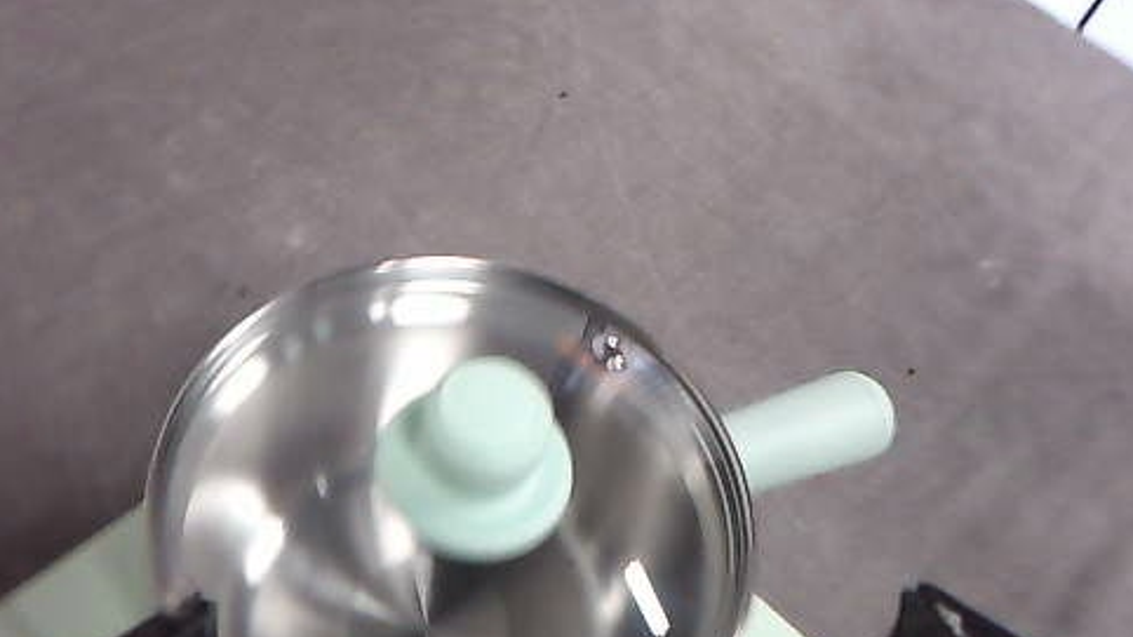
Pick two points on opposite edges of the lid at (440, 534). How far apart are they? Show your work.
Physical size ≈ 15.2 cm
Edges: (153, 534), (748, 534)
Size in the image = 748 − 153 = 595 px
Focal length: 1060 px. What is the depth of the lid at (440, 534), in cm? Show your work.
Distance from the camera = focal length × physical size / size in the image = 1060 × 15.2 / 595 = 27.1 cm
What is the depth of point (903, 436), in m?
0.511
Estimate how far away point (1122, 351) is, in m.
0.576
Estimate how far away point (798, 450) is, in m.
0.349
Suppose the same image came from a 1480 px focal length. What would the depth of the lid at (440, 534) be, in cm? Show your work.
Distance from the camera = focal length × physical size / size in the image = 1480 × 15.2 / 595 = 37.8 cm
